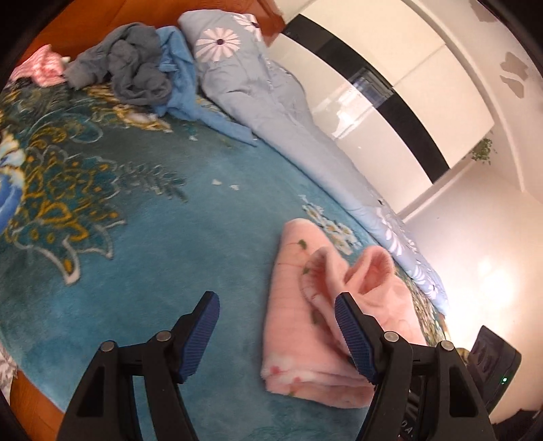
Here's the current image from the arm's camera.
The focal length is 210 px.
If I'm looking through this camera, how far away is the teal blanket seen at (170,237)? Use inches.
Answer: 7.7
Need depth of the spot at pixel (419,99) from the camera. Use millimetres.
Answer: 1252
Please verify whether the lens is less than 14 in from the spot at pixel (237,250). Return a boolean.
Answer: true
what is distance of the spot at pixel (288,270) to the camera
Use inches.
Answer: 9.4
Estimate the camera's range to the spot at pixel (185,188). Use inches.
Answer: 9.9
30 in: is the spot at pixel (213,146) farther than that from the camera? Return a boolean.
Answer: false
